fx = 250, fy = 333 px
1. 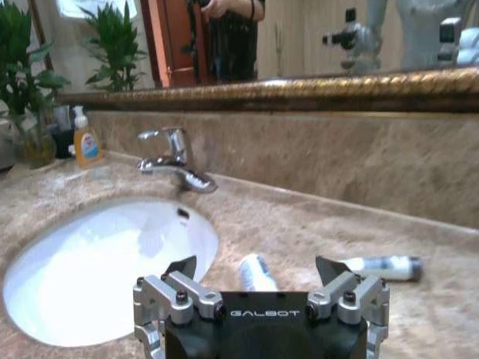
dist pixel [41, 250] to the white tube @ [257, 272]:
19.3 inches
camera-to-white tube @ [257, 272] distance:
11.9 inches
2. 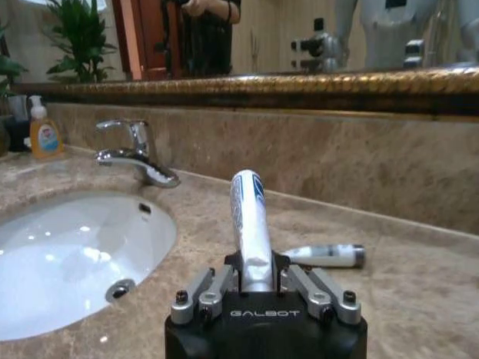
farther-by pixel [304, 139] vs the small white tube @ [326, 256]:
5.6 inches
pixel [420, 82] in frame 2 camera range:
13.5 inches
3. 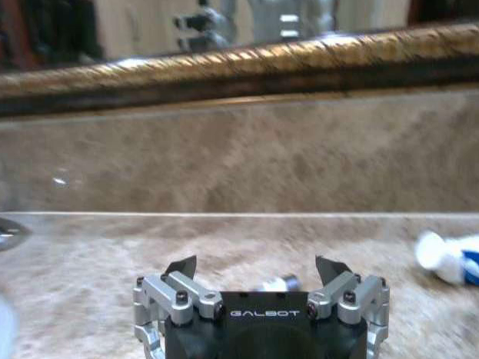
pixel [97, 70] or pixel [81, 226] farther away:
pixel [81, 226]
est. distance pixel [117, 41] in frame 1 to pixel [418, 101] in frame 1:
47.3 inches
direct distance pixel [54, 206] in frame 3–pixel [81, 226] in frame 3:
3.3 inches
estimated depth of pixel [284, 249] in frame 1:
15.5 inches
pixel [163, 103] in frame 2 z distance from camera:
25.7 inches
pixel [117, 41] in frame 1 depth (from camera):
45.3 inches
